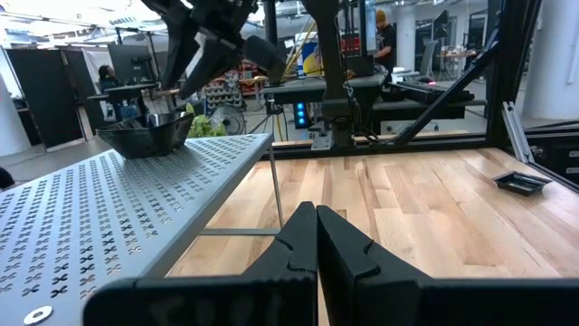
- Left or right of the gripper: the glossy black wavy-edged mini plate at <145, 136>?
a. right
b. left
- b.
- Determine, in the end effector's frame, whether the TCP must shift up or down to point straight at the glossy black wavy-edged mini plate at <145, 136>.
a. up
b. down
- b.
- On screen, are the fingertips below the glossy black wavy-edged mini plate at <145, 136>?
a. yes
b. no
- a.
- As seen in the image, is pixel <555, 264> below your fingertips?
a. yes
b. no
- a.
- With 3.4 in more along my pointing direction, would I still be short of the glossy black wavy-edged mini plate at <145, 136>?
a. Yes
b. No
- a.
